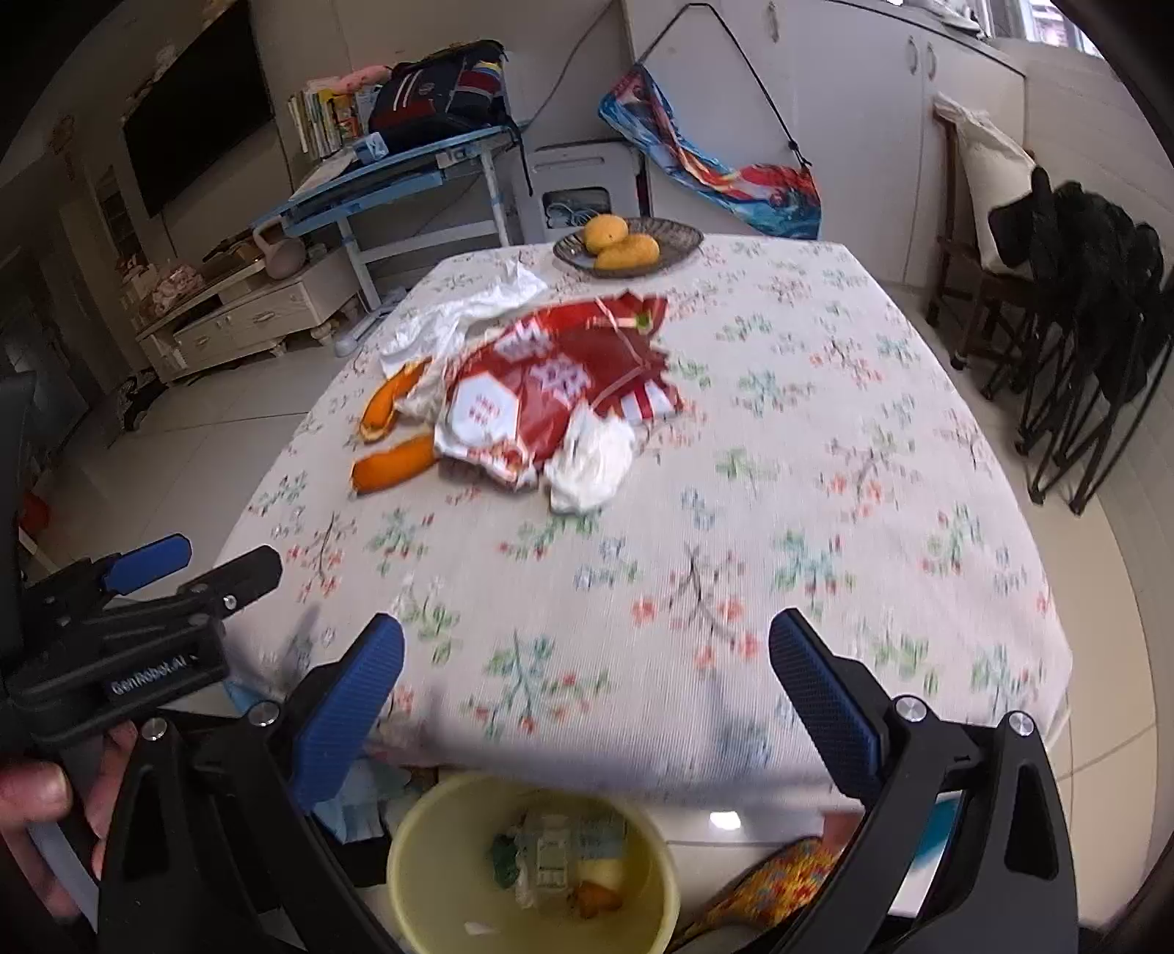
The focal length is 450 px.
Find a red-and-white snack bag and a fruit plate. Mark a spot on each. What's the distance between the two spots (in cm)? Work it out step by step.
Red-and-white snack bag: at (515, 392), depth ≈ 22.0 cm
Fruit plate: at (679, 240), depth ≈ 39.3 cm
Offset in the image plane ≈ 23.7 cm
Depth offset = 39.3 − 22.0 = 17.3 cm
Total distance = √(offset in the image plane² + depth offset²) = √(23.7² + 17.3²) = 29.3 cm
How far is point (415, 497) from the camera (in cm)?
23.4
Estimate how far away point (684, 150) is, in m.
0.867
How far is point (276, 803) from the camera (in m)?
0.042
